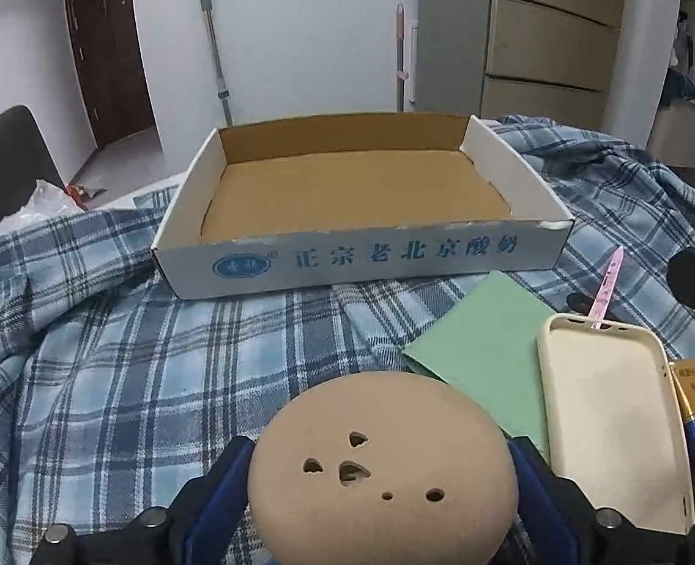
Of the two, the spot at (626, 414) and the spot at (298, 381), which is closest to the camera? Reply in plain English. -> In this photo, of the spot at (626, 414) and the spot at (298, 381), the one closer to the camera is the spot at (626, 414).
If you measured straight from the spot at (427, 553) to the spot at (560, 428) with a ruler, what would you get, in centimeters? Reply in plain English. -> The straight-line distance between the spot at (427, 553) and the spot at (560, 428) is 8.1 cm.
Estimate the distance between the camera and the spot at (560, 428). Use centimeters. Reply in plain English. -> The spot at (560, 428) has a depth from the camera of 11.8 cm.
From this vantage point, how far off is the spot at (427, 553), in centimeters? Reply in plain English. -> The depth of the spot at (427, 553) is 6.8 cm.
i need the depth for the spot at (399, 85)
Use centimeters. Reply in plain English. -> The depth of the spot at (399, 85) is 99.3 cm.
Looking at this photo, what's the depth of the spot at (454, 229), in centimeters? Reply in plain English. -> From where the picture was taken, the spot at (454, 229) is about 18.9 cm away.
